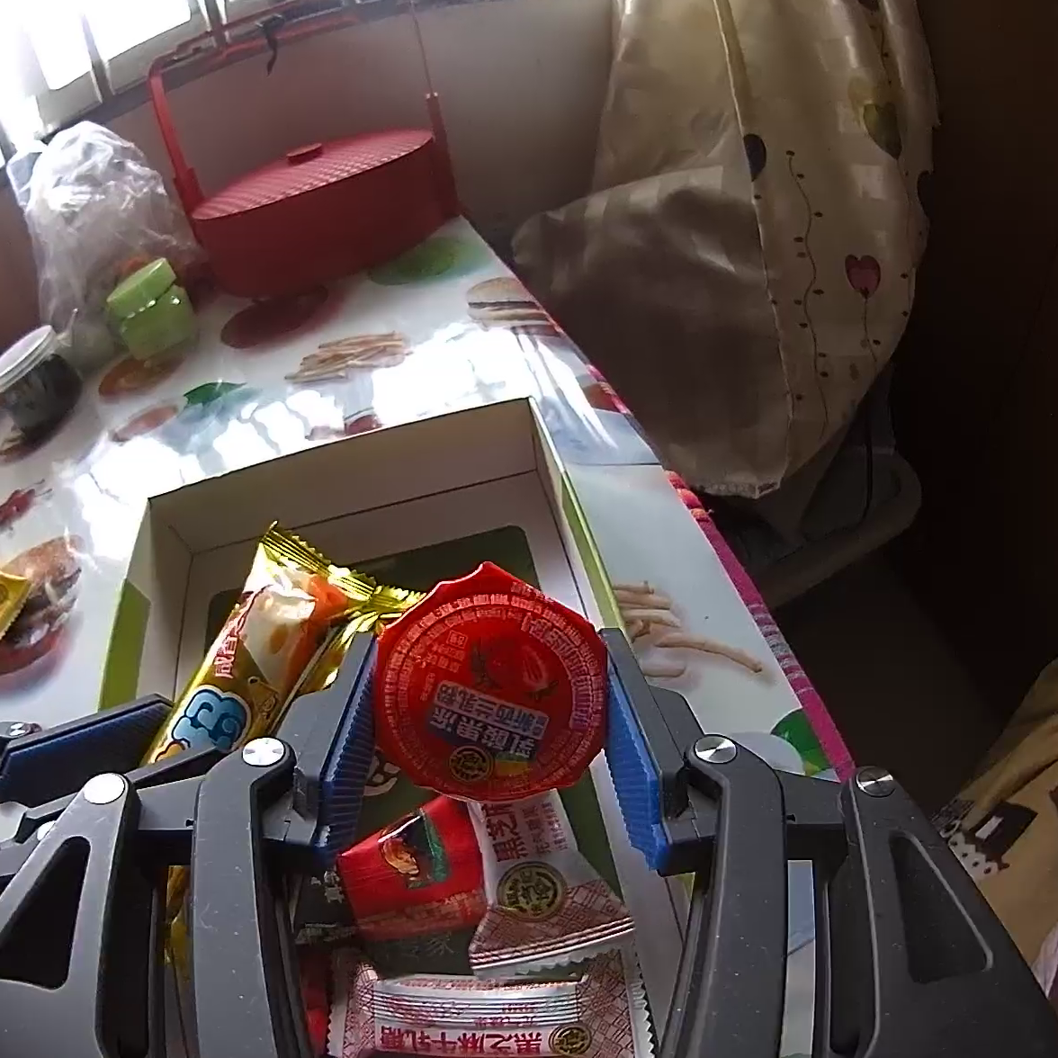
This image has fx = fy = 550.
**Taking horizontal pixel position as a number rising toward the right, does the red packet at (415, 870) score higher than the long gold snack bar?**
Yes

**From this camera angle, which side of the red packet at (415, 870) should you avoid searching to find the long gold snack bar: right or left?**
Right

**To slide the open white-and-green cardboard box at (343, 483) toward the centre of the photo, which side of it should I push, right or left?**
Left

